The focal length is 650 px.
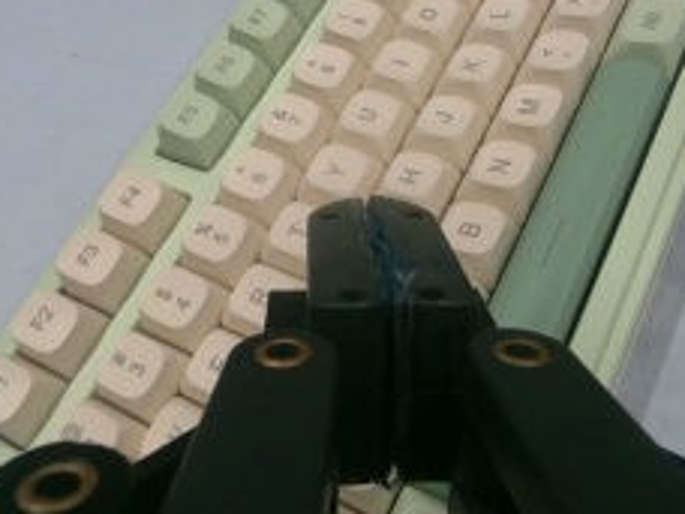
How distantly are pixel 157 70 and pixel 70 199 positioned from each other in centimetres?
6.3

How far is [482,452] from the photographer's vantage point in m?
0.078

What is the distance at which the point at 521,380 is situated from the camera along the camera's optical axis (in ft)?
0.238

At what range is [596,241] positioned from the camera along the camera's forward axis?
14.6cm

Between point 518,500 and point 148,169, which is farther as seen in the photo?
point 148,169

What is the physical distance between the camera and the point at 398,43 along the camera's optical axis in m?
0.183

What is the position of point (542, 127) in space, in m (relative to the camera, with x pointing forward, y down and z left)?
(0.160, -0.031, -0.048)

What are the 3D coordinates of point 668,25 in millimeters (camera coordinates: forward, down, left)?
(167, -57, -81)

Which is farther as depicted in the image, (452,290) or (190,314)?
(190,314)

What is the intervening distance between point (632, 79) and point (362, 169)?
6.9cm

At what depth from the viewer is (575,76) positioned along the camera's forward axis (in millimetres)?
167

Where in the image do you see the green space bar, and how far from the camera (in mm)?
(578, 193), 149 mm

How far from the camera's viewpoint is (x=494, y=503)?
0.077 metres

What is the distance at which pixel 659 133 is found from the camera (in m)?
0.160

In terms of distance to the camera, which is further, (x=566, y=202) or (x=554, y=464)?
(x=566, y=202)

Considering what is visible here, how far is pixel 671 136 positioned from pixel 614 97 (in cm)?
1.7

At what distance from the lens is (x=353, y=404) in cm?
8.5

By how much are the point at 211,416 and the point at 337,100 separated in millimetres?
127
